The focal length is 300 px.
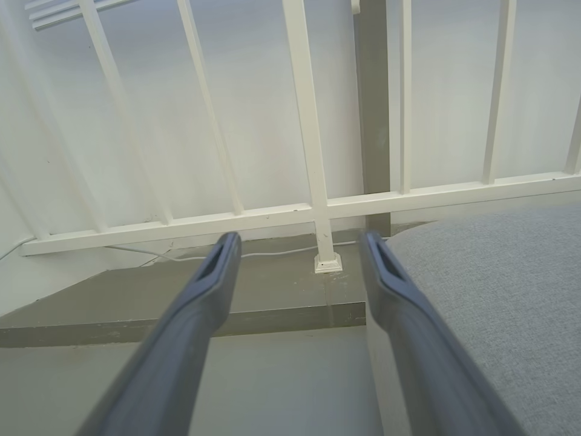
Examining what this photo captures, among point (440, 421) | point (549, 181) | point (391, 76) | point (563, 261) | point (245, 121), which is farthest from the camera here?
point (245, 121)

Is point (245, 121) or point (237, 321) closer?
point (237, 321)

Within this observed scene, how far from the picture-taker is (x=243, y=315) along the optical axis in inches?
27.12

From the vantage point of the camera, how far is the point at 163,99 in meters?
0.853

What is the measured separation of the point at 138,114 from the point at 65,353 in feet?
2.274

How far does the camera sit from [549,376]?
199 millimetres

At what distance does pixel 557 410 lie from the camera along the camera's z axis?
18.2cm

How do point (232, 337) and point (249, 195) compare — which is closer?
point (232, 337)

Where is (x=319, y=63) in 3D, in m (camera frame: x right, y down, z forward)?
(0.077, -0.414, 0.787)

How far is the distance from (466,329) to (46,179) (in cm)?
101.6

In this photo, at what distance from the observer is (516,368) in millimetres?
213

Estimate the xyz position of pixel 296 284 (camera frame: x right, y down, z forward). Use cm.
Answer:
(1.5, 16.8, 74.3)

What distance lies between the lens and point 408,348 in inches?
2.75

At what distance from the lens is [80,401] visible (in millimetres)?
629

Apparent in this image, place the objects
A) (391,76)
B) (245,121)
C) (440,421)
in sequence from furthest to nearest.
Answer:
(245,121) → (391,76) → (440,421)

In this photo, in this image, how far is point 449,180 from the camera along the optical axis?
2.912 ft

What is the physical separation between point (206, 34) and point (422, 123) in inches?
24.83

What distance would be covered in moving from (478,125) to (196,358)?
960 mm

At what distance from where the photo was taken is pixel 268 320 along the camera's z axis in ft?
2.263

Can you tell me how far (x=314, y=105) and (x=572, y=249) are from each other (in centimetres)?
47.1

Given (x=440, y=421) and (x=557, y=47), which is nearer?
(x=440, y=421)

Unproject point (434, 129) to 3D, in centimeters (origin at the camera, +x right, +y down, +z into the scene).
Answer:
(40.6, -24.7, 82.6)

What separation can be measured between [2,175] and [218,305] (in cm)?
96.3
